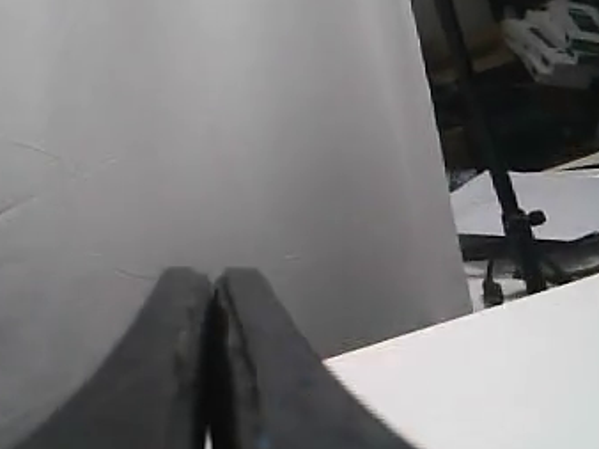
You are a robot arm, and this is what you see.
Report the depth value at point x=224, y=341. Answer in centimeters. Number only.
9.9
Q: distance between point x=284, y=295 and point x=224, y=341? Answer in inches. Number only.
39.7
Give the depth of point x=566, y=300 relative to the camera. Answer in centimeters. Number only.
72.4
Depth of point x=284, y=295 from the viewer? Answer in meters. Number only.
1.105
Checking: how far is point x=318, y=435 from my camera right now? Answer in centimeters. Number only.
7.8
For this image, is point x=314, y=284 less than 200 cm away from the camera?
yes
